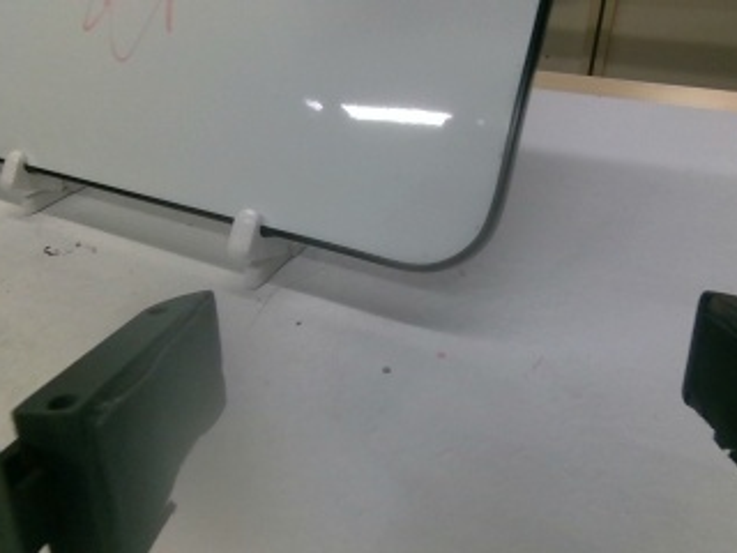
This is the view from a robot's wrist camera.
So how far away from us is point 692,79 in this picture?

about 50.0in

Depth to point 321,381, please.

about 7.6in

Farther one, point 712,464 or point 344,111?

point 344,111

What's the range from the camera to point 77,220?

about 11.8in

